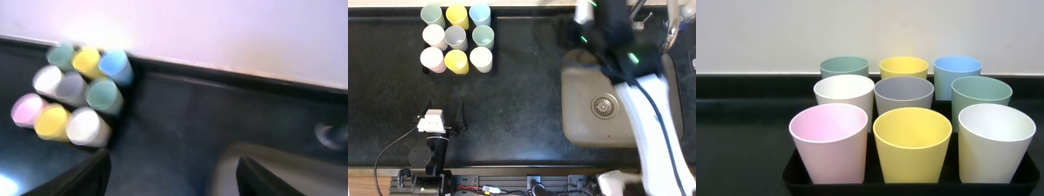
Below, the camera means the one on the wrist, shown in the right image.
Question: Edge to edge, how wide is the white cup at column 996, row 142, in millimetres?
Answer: Best guess: 66 mm.

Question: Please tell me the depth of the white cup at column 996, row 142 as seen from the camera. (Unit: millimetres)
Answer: It's roughly 243 mm from the lens.

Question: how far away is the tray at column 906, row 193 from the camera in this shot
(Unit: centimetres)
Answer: That's 26.7 cm.

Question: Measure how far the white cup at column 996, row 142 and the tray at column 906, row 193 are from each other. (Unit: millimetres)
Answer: Straight line: 98 mm.

